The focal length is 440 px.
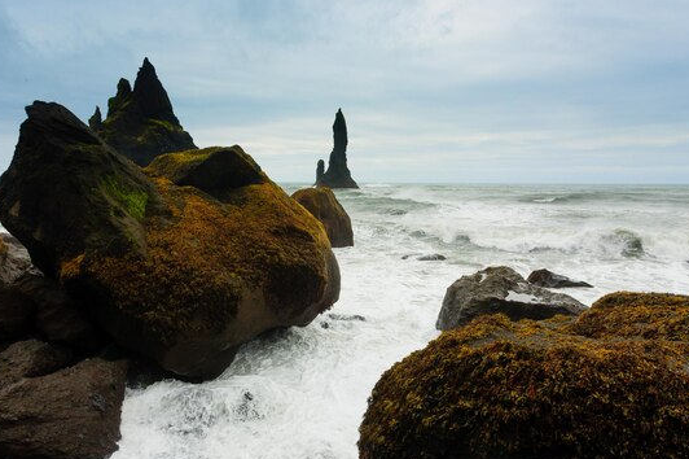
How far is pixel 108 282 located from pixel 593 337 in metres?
6.04

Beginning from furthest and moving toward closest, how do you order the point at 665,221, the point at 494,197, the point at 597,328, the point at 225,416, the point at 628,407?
1. the point at 494,197
2. the point at 665,221
3. the point at 225,416
4. the point at 597,328
5. the point at 628,407

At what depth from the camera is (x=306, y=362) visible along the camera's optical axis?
282 inches

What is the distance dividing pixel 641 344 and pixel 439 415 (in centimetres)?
165

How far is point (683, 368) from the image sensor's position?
2931 millimetres

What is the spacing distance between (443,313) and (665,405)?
20.6 feet

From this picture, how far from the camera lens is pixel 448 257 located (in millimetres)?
17924

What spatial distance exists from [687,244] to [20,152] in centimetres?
2498

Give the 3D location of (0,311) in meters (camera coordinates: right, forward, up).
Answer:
(-4.97, 6.09, -1.19)

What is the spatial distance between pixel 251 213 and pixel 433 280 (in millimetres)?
6822

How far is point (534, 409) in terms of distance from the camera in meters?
2.84

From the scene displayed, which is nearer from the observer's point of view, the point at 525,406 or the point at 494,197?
the point at 525,406

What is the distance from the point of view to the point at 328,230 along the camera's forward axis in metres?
19.4

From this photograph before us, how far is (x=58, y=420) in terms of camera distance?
4.60m

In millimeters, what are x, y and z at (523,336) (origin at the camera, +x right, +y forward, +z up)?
(1497, 3729, -897)

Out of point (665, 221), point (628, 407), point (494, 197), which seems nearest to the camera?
point (628, 407)

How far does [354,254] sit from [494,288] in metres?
9.96

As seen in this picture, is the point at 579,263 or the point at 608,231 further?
the point at 608,231

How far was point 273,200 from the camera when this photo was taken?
8.86 m

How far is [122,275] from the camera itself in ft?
20.6

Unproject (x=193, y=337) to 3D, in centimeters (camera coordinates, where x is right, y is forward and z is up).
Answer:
(-216, 613, -154)

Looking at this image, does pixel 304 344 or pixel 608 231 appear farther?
pixel 608 231

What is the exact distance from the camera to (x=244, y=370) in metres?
6.88
